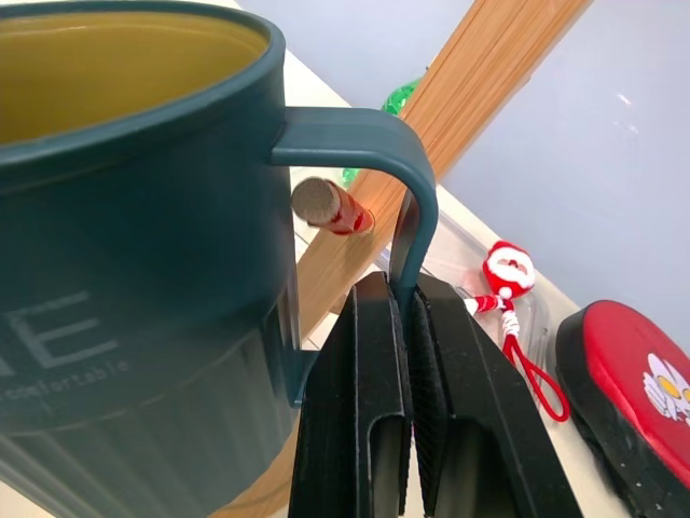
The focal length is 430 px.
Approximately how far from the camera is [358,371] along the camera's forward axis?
63 millimetres

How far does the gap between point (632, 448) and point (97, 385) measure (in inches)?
15.85

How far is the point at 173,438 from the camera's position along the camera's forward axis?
0.084m

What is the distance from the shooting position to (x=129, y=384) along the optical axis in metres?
0.070

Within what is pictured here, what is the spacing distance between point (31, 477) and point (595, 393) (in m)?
0.394

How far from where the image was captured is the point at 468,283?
0.438 metres

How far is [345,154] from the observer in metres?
0.069

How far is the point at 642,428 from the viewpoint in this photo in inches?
13.07

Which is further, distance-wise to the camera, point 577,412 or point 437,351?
point 577,412

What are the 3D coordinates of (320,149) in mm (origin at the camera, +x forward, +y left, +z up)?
(70, 3, 18)

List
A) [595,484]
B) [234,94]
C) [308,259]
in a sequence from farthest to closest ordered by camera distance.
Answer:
1. [595,484]
2. [308,259]
3. [234,94]

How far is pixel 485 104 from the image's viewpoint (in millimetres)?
132

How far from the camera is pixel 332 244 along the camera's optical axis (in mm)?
161

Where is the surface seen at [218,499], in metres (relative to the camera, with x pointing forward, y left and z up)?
(0.110, 0.031, -0.063)

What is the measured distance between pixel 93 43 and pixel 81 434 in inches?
3.26

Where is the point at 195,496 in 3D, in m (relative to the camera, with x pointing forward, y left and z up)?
(0.103, 0.035, -0.058)

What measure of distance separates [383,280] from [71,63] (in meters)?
0.087

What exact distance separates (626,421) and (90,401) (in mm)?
397

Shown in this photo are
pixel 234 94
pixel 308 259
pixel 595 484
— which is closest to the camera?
pixel 234 94

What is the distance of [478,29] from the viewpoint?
117mm

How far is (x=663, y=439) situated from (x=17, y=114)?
0.437 meters

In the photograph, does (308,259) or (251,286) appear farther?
(308,259)

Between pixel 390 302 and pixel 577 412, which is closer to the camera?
pixel 390 302
